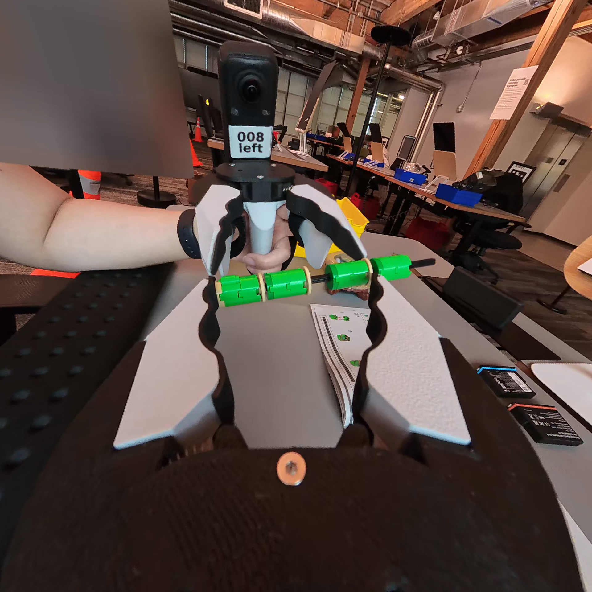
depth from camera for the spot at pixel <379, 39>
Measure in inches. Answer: 100.0 inches
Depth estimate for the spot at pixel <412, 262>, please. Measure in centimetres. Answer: 16.2 centimetres
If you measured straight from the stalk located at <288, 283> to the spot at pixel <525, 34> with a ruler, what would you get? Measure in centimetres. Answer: 719.0 centimetres
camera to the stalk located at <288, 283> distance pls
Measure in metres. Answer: 0.140 metres
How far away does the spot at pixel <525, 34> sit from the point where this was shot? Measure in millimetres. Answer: 4228 millimetres
